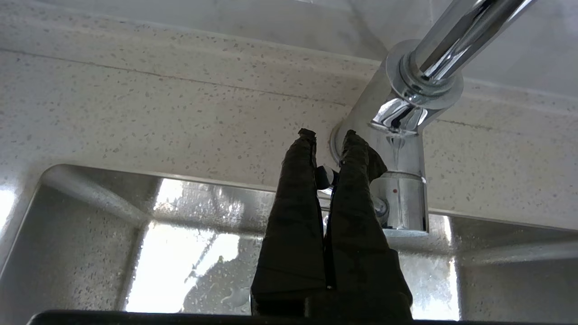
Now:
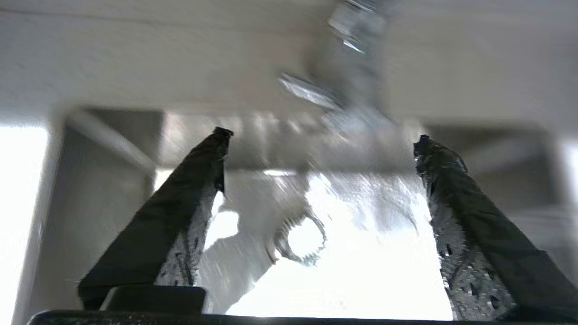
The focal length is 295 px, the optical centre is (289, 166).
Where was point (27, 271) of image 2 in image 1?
out of view
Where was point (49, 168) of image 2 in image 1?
[13, 226]
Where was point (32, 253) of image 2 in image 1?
out of view
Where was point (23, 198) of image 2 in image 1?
out of view
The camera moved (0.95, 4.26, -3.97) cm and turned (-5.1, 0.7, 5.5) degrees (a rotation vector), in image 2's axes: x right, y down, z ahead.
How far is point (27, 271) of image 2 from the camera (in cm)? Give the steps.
Same point in image 1: out of view, so can't triangulate
Estimated depth ≈ 23.1 cm
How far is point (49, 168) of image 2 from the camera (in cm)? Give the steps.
Same point in image 1: (13, 226)
Lens distortion: small
With the camera's turn undone = (13, 226) rotated by (5.1, -0.7, -5.5) degrees = (17, 226)
Parallax in y = 226 - 168 = 58 px
Pixels from centre = 226 - 166 = 60 px
Depth = (focal length × move down - pixels from centre × move ahead) / parallax = (295 × 4.26 - 60 × (-3.97)) / 58 = (1256.7 - (-238.2)) / 58 = 1494.9 / 58 = 25.8 cm
